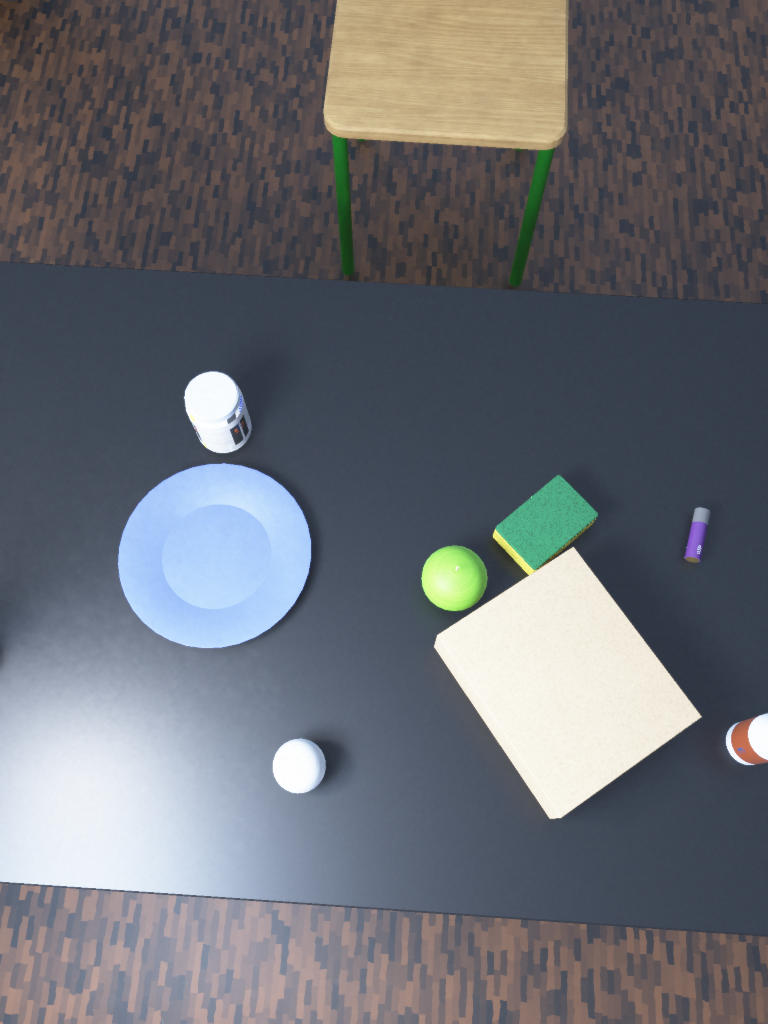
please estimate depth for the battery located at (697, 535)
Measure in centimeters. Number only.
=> 106.9
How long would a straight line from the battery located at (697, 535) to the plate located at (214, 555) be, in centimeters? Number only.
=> 57.7
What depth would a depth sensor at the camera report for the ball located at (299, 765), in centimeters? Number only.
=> 94.2
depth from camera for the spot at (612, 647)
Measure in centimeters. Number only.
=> 97.4
